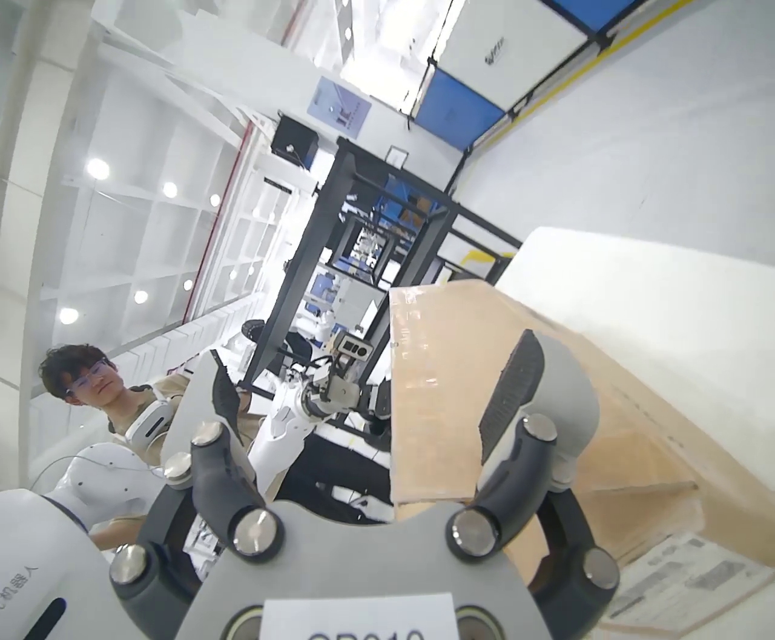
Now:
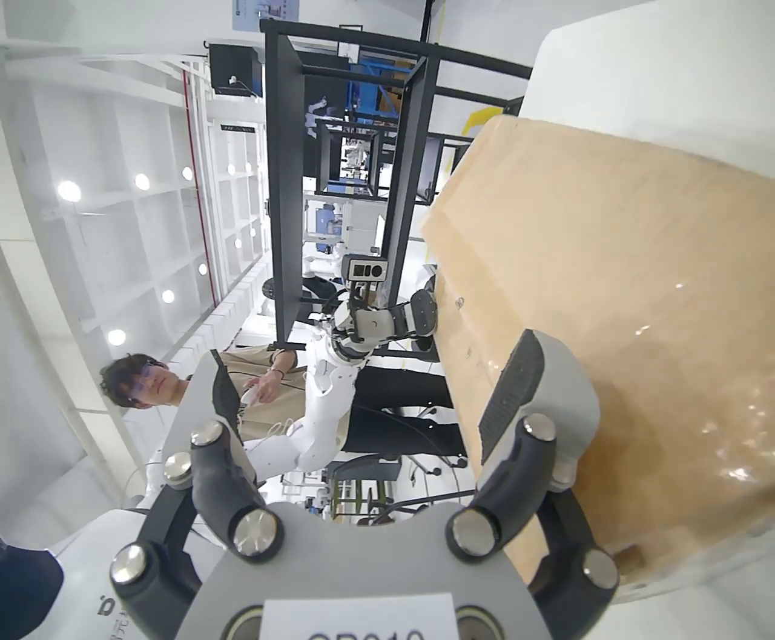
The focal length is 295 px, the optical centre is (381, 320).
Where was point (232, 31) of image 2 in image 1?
[304, 113]
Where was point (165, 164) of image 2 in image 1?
[198, 185]
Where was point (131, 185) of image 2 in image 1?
[158, 188]
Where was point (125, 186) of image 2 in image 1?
[152, 187]
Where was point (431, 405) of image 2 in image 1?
[366, 493]
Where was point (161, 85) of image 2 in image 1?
[226, 123]
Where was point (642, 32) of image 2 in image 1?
[598, 252]
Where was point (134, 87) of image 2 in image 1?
[203, 115]
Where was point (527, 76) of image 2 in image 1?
[517, 246]
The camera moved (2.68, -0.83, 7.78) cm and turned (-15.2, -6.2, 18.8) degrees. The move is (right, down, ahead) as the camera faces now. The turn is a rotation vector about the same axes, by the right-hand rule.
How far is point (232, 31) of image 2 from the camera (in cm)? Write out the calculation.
Same point in image 1: (304, 113)
Lens distortion: too large to triangulate
Depth ≈ 260.3 cm
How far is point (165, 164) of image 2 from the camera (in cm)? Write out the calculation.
Same point in image 1: (198, 185)
Lens distortion: too large to triangulate
Depth ≈ 423.3 cm
